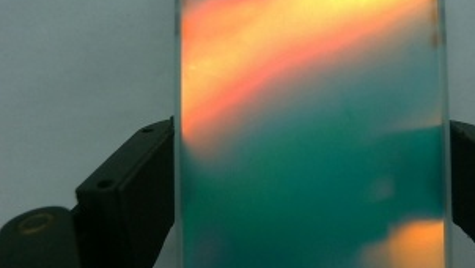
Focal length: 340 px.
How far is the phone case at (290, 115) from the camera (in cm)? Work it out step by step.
Real size: about 6.5 cm
Edge pixels: (180, 115), (444, 115)
Size in the image = 444 - 180 = 264 px
Distance from the camera = focal length * real size / size in the image = 340 * 6.5 / 264 = 8.4 cm
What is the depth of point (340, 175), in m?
0.083
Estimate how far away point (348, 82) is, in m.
0.083
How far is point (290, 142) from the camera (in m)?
0.082
